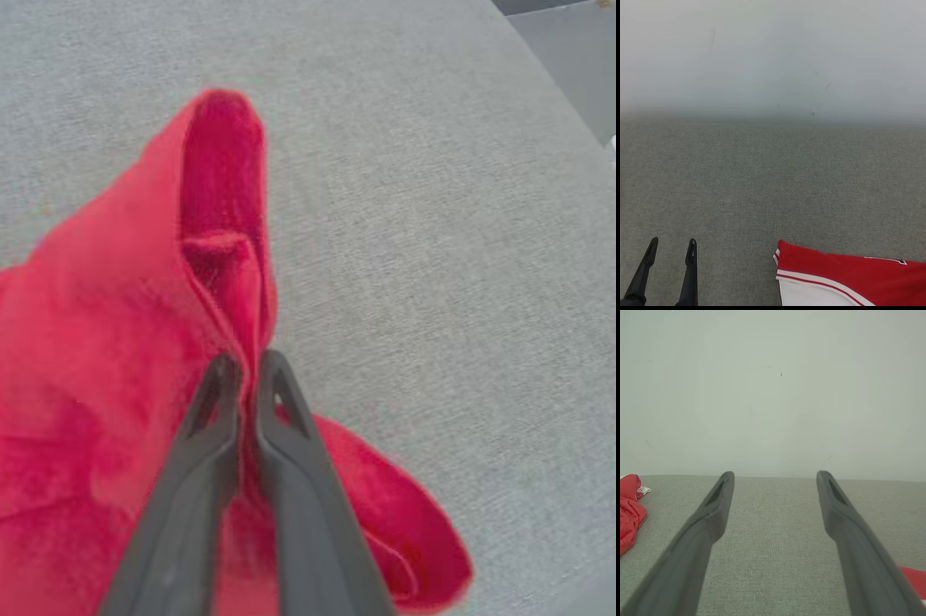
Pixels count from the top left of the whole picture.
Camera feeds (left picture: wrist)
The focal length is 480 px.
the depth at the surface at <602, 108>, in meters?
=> 0.751 m.
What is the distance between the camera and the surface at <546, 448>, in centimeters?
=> 18.7 cm.
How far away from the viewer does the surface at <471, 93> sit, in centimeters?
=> 25.5 cm.
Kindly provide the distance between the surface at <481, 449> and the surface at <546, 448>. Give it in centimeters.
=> 2.6 cm.
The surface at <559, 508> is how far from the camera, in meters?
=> 0.180 m.
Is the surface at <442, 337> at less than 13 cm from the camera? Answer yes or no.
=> No.
